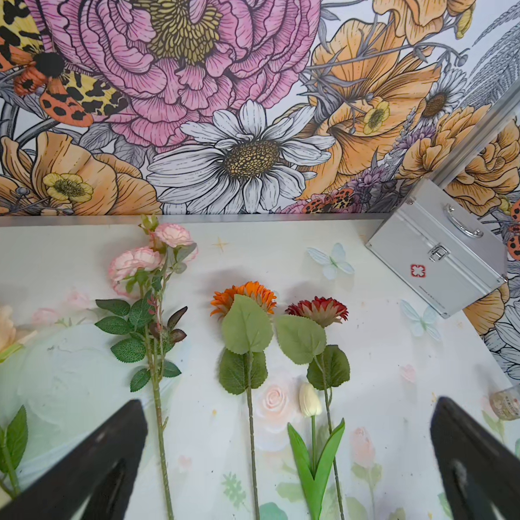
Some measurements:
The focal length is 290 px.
### If I draw an arrow from the dark red flower near (317, 308) to the gripper, does it point right or left? Format: JSON
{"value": "left"}

### Viewed upside down, would the white bud look higher in the photo than the dark red flower near (317, 308)? Format: JSON
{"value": "yes"}

